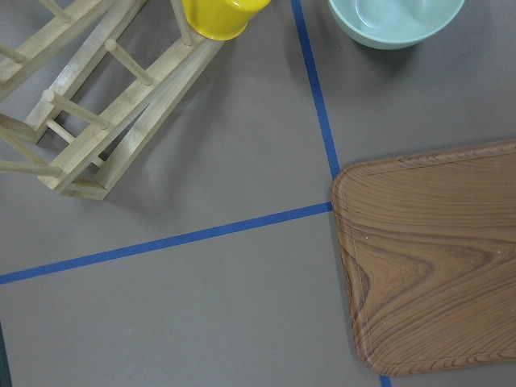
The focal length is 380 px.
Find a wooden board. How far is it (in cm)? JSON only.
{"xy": [435, 258], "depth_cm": 37.8}
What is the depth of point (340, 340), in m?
0.388
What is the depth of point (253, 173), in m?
0.406
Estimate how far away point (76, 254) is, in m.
0.415
